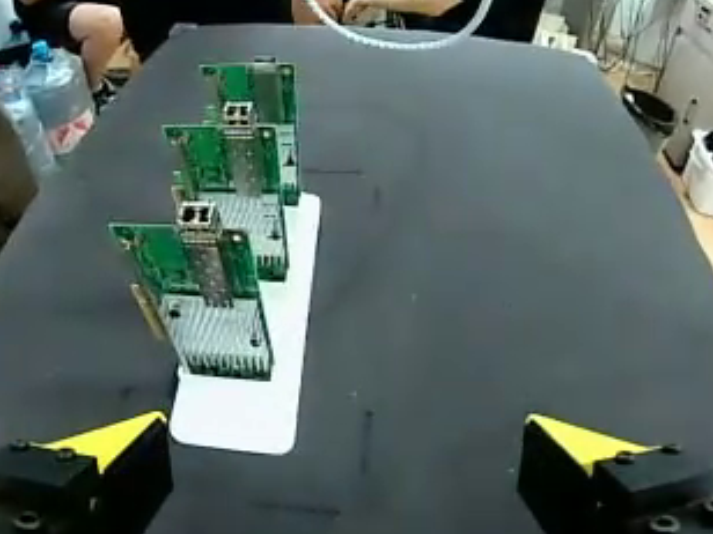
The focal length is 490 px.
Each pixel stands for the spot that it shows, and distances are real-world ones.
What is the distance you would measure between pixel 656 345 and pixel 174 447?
363 millimetres

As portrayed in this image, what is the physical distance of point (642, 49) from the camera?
6.536 ft

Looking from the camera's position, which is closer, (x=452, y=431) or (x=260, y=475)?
(x=260, y=475)

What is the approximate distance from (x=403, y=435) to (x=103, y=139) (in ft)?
1.48

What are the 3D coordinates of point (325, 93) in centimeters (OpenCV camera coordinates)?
(-3.7, -20.7, 55.4)

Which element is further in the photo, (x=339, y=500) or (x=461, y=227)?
(x=461, y=227)

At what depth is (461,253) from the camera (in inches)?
15.52

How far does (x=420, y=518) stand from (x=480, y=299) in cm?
17.2

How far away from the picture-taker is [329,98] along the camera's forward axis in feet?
1.79

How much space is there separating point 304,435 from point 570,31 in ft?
9.05

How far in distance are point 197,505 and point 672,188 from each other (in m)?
0.55

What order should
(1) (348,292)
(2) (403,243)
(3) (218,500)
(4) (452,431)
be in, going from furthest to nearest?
1. (2) (403,243)
2. (1) (348,292)
3. (4) (452,431)
4. (3) (218,500)

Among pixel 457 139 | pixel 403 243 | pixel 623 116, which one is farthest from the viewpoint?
pixel 623 116

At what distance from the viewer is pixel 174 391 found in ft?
0.99

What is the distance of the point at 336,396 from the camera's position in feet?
1.02

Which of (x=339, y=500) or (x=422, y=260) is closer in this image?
(x=339, y=500)

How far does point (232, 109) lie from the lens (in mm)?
234

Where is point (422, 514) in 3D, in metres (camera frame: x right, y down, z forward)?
(0.039, 0.146, 0.259)

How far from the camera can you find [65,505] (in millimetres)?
61

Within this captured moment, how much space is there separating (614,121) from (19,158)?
4.666 feet

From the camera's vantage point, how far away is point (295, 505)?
0.855 feet

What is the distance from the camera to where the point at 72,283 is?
0.35 metres

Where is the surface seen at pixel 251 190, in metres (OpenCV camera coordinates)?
(-0.060, -0.043, 0.270)
